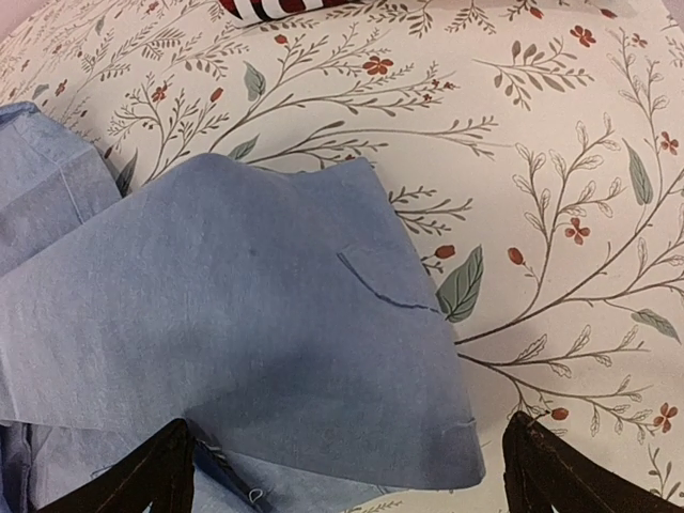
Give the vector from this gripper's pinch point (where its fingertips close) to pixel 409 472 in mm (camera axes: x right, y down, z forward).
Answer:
(20, 20, 11)

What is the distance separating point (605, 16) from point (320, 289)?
241 millimetres

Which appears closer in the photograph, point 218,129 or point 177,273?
point 177,273

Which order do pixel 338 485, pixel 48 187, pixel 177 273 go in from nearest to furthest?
pixel 177 273 → pixel 338 485 → pixel 48 187

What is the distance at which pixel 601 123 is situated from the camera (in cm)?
14.4

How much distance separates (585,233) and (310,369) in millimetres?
130

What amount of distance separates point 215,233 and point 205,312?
0.021m

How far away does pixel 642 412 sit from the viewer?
0.116 meters

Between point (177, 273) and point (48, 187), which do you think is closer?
point (177, 273)

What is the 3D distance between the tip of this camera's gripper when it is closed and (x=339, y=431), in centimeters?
0.8

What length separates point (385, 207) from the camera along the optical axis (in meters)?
0.142

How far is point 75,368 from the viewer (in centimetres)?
9.8

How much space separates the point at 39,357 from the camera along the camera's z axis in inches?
3.93

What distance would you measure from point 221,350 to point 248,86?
15.1 centimetres

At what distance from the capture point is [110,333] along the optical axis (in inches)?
3.76

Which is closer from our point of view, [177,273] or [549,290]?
[177,273]

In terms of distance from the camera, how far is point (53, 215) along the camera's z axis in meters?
0.149

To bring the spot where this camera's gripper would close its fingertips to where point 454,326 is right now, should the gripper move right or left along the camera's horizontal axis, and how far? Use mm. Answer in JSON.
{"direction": "right", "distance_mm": 44}

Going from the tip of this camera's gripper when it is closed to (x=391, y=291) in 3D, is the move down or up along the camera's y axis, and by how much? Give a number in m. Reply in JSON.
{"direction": "up", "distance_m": 0.040}

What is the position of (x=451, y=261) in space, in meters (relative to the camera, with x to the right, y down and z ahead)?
(0.045, 0.003, 0.147)

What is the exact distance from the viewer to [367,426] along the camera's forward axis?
0.101m

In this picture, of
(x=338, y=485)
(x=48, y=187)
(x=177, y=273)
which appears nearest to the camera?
(x=177, y=273)

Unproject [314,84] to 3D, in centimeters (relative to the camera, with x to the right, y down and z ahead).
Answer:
(-1.5, -8.8, 17.6)

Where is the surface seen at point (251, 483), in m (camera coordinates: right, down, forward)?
(-0.040, 0.100, 0.134)

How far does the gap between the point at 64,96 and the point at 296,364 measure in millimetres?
305

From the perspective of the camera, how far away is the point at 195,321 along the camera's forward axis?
0.092 metres

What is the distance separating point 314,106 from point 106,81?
0.590ft
